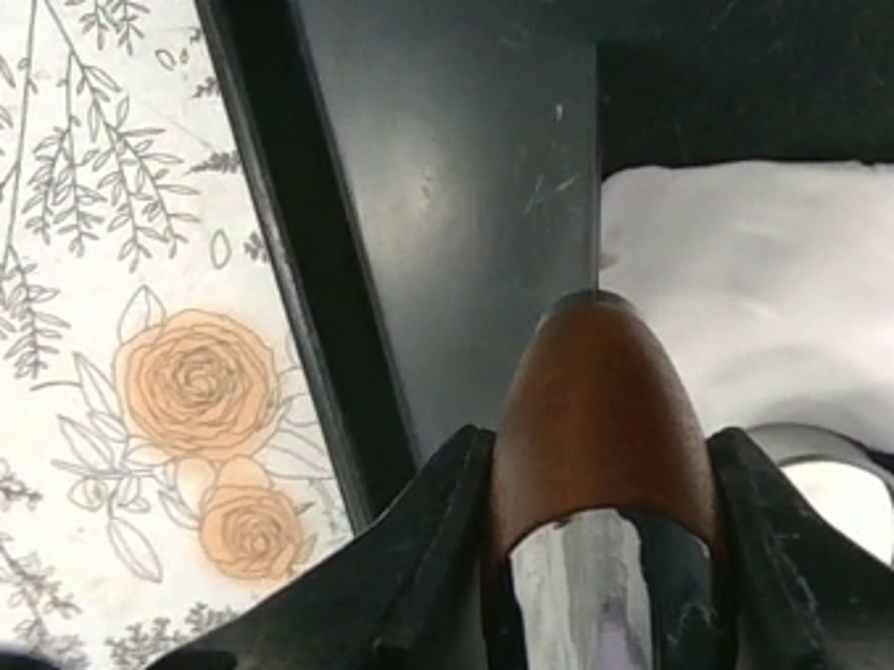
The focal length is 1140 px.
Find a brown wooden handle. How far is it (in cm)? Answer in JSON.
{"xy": [602, 449], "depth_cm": 11.9}
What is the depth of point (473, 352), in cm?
28.9
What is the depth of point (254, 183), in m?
0.259
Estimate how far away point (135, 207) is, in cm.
27.4
